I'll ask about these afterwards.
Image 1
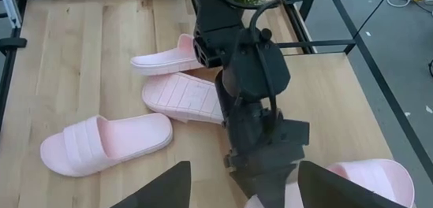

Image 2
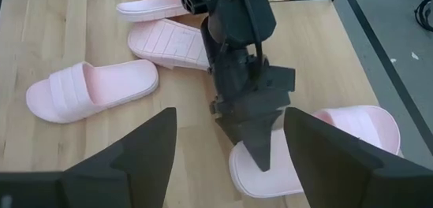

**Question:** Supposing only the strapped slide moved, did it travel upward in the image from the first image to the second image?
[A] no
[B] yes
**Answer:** [B]

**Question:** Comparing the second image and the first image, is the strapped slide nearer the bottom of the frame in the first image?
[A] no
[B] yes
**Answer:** [B]

